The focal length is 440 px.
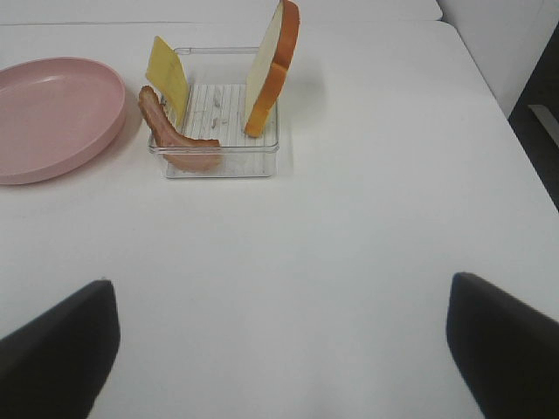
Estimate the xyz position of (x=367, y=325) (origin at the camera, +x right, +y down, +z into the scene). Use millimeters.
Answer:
(73, 110, 367)

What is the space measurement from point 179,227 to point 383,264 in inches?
7.93

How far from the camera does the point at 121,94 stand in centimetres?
53.1

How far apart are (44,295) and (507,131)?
20.65 inches

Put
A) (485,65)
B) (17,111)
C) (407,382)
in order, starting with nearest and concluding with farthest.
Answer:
(407,382) < (17,111) < (485,65)

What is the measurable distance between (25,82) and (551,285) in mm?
637

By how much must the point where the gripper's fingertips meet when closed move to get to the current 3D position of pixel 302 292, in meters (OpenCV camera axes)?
(0.020, 0.056, 0.266)

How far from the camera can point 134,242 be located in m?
0.424

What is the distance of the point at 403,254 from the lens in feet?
1.355

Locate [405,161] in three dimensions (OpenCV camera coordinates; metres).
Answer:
(0.143, -0.036, 0.494)

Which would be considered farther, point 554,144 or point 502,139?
point 554,144

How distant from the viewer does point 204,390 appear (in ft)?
1.094

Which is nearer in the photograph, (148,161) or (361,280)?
(361,280)

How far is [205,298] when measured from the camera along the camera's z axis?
38.4 centimetres

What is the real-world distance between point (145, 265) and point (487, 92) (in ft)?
1.563

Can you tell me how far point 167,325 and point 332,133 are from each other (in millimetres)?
288

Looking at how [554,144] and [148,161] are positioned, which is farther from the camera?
[554,144]

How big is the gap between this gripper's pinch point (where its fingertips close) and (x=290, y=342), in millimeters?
254

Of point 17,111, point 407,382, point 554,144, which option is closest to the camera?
point 407,382

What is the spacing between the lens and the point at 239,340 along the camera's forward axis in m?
0.359

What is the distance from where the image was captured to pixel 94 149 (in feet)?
1.569

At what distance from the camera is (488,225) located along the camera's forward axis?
1.430ft

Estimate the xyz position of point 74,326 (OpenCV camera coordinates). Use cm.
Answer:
(-4.5, 2.9, 9.6)

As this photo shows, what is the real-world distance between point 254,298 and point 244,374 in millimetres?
65

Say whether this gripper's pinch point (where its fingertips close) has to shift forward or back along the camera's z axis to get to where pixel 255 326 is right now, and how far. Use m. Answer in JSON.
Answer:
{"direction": "forward", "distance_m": 0.247}

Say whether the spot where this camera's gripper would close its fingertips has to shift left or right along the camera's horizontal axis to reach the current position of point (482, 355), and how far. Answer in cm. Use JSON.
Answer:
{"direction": "right", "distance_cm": 4.8}

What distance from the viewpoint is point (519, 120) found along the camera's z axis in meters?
1.624
